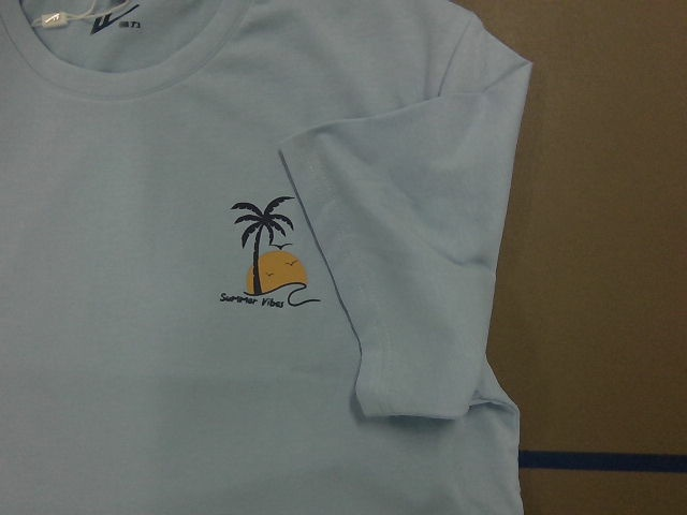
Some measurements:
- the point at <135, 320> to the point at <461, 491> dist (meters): 0.219
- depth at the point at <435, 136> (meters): 0.308
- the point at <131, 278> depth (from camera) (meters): 0.310
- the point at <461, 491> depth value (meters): 0.285
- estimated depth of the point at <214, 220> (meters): 0.312
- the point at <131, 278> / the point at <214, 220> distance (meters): 0.063
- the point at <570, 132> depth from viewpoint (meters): 0.303
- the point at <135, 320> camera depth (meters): 0.306
